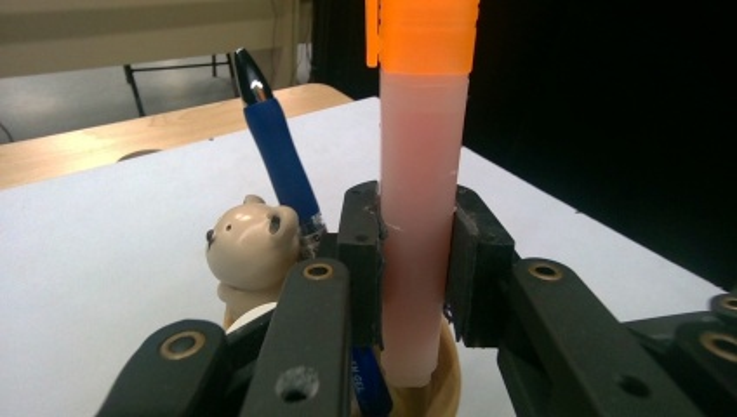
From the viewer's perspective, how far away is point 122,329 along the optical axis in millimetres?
182

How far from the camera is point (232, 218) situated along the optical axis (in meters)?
0.11

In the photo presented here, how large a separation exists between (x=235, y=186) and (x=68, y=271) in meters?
0.11

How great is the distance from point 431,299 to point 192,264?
0.570 ft

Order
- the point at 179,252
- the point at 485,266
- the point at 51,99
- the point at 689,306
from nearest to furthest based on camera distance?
the point at 485,266 < the point at 179,252 < the point at 689,306 < the point at 51,99

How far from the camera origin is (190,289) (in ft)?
0.67

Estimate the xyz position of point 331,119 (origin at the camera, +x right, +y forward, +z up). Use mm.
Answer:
(-38, 383, 91)

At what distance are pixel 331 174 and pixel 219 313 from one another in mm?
147

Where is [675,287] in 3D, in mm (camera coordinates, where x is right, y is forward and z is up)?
(211, 258, -54)

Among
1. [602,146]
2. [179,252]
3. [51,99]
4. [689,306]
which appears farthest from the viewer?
[51,99]

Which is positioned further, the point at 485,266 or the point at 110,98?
the point at 110,98

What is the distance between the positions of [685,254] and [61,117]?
2.14 meters

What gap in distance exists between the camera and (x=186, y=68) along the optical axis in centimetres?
209.0

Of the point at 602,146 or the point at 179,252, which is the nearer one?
the point at 179,252

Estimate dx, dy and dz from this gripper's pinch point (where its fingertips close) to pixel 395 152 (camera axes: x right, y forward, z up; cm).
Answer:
(-0.4, -3.1, 1.4)

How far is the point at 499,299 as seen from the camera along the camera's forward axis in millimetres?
75

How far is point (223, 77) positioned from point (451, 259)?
2260mm

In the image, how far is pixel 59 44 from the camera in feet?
3.73

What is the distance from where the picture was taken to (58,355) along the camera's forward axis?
169mm

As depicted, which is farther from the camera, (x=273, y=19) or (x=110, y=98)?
(x=110, y=98)

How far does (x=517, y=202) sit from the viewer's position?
314mm

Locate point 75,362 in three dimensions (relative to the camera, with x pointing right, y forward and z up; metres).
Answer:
(-0.131, 0.168, -0.069)

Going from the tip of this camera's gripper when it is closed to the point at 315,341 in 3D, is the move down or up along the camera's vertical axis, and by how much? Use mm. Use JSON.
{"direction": "down", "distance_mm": 17}

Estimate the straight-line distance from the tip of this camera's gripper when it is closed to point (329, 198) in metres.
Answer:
0.18

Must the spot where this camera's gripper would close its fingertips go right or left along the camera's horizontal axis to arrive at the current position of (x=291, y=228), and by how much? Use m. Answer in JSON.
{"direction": "left", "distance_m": 0.031}

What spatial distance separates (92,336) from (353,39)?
1.20 m

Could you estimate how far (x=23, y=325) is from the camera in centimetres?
17.7
